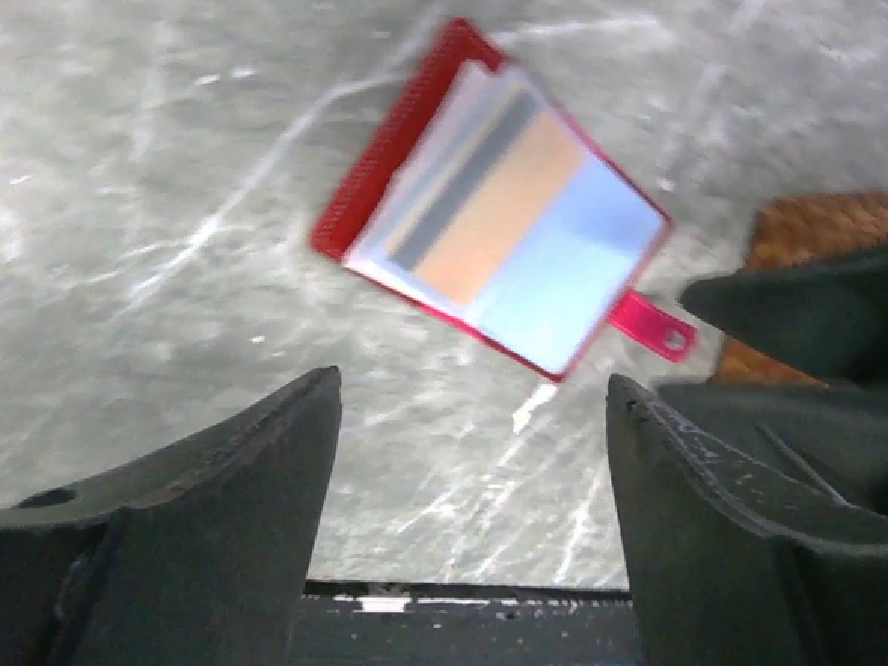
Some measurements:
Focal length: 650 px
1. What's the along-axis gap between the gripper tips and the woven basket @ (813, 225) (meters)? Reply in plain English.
The approach-axis offset between the TCP and the woven basket @ (813, 225) is 0.176 meters.
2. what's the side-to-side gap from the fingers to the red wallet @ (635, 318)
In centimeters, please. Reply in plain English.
Relative to the jaws, the side-to-side position of the red wallet @ (635, 318) is 8.0 centimeters right.
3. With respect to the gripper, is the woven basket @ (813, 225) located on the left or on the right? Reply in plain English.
Measured against the claw, the woven basket @ (813, 225) lies right.
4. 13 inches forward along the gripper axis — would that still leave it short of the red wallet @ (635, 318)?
no
